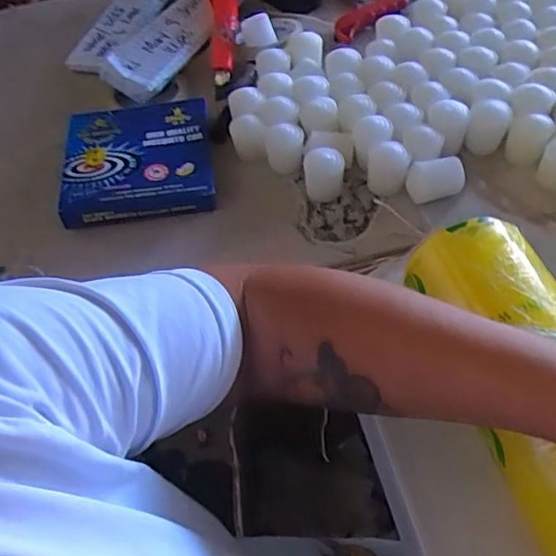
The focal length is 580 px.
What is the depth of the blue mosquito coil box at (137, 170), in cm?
58.9
